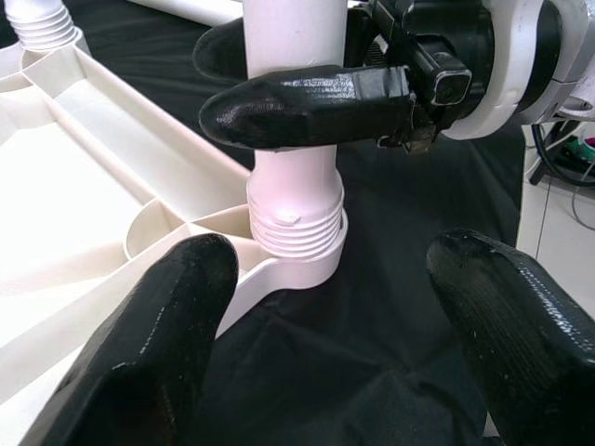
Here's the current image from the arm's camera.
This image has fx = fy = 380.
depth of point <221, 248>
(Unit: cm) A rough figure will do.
approx. 9 cm
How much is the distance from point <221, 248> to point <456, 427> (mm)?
approx. 164 mm
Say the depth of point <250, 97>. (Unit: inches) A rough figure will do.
approx. 4 in
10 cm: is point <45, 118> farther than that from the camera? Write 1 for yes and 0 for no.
1
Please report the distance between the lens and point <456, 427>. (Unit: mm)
approx. 185 mm
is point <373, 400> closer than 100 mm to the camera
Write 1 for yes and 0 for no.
0
